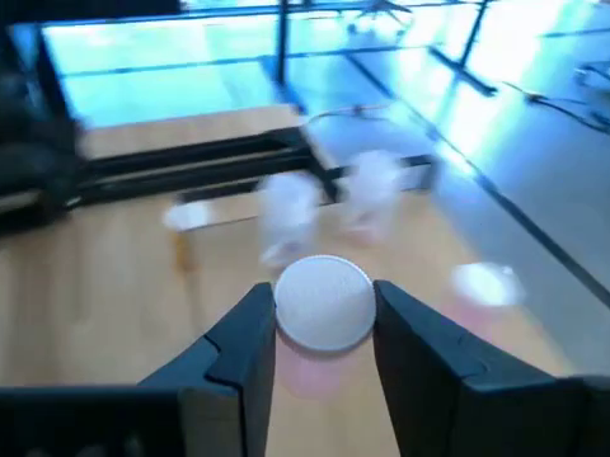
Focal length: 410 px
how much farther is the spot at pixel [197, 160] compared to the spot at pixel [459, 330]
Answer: The front-to-back separation from the spot at pixel [459, 330] back to the spot at pixel [197, 160] is 49.2 centimetres.
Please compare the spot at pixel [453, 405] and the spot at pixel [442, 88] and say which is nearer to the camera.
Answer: Weighing the spot at pixel [453, 405] against the spot at pixel [442, 88] for camera distance, the nearer is the spot at pixel [453, 405].
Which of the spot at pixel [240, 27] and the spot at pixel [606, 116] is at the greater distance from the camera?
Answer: Between the spot at pixel [606, 116] and the spot at pixel [240, 27], the one that lies farther from the camera is the spot at pixel [240, 27].
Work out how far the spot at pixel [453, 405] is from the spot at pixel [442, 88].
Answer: The distance separating the spot at pixel [453, 405] and the spot at pixel [442, 88] is roughly 292.1 centimetres.
